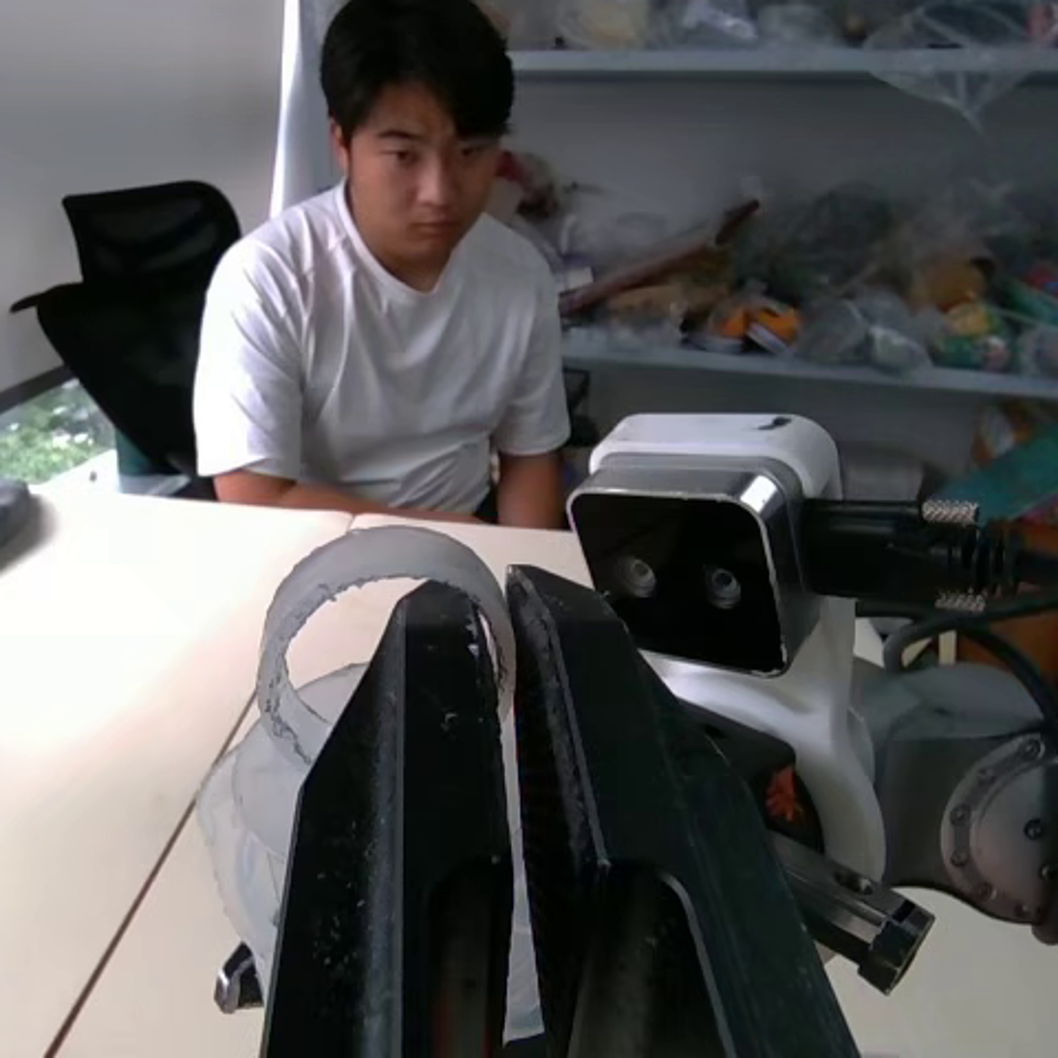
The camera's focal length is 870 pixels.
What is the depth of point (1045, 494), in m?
1.334
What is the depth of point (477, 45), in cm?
83.4
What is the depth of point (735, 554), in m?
0.159
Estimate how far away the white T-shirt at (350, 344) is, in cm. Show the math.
Real size: about 45.7 cm
Endpoints: (203, 320), (560, 378)
Size in pixels = sqrt((560 - 203)^2 + (378 - 320)^2) = 362 px
Depth = focal length * real size / size in pixels = 870 * 45.7 / 362 = 109.8 cm
